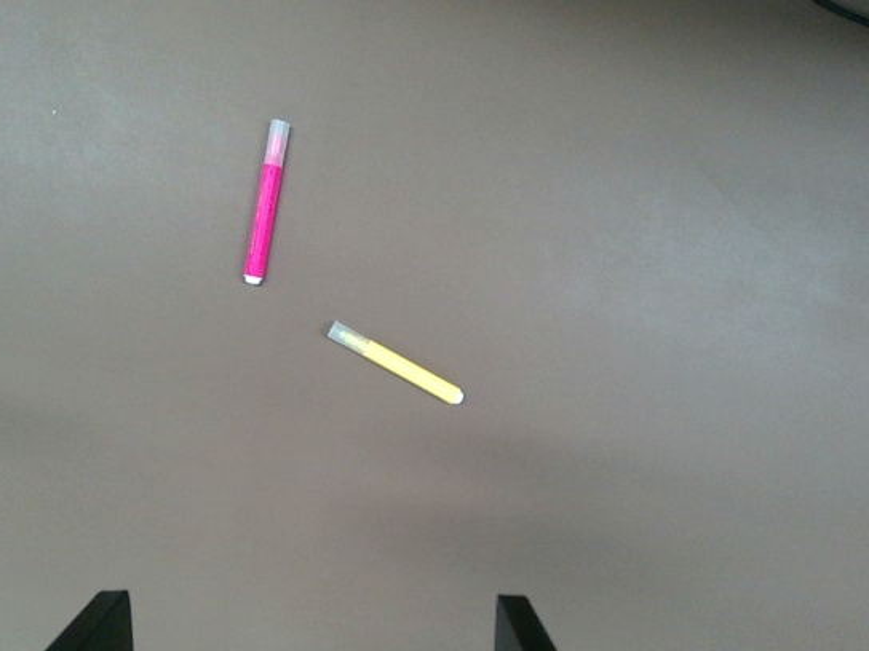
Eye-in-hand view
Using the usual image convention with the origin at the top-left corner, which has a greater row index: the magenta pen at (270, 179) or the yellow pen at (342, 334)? the yellow pen
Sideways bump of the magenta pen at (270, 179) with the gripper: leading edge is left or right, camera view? left
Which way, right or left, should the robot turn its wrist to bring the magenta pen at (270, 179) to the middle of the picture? left
